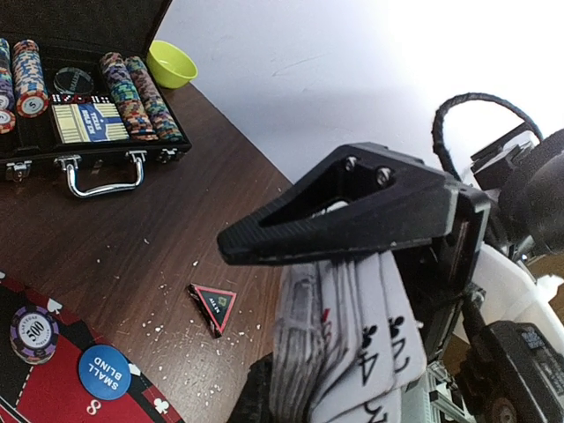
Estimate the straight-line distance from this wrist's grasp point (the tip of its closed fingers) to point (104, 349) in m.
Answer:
0.207

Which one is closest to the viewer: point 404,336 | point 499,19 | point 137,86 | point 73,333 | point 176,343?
point 404,336

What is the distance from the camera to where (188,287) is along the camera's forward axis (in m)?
0.323

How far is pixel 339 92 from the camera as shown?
0.599 m

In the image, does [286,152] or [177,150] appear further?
[286,152]

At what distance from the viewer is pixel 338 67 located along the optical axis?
1.871ft

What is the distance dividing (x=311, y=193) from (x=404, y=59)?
586mm

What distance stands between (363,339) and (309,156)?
25.18 inches

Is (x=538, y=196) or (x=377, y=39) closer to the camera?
(x=538, y=196)

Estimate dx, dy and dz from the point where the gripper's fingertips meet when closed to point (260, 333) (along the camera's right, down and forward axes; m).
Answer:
(-0.041, 0.096, 0.275)

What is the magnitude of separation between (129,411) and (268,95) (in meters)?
0.622

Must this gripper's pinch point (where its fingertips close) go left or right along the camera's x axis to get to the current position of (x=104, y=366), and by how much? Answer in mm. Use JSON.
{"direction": "left", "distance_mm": 160}

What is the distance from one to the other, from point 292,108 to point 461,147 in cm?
41.2

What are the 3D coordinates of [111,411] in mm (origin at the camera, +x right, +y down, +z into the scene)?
(-150, 159, 181)

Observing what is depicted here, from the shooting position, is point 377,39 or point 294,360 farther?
point 377,39

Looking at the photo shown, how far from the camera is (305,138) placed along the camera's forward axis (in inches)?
26.09

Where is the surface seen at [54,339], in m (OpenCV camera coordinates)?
(-0.178, 0.090, 0.162)

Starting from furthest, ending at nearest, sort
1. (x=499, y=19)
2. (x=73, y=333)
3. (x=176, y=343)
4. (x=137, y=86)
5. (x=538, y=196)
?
(x=499, y=19), (x=137, y=86), (x=176, y=343), (x=73, y=333), (x=538, y=196)

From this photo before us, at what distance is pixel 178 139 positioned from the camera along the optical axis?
385 millimetres

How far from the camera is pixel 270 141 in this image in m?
0.676

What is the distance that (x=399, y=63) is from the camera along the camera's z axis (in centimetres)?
54.4

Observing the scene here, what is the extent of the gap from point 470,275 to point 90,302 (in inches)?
11.38

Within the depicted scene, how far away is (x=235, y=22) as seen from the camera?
54.3 cm

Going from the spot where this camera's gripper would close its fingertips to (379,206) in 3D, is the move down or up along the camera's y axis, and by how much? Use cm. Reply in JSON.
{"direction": "up", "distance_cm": 5.6}

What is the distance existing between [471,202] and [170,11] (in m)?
0.737

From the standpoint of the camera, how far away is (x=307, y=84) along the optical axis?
23.58 inches

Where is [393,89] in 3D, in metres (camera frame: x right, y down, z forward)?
(0.223, -0.284, 0.576)
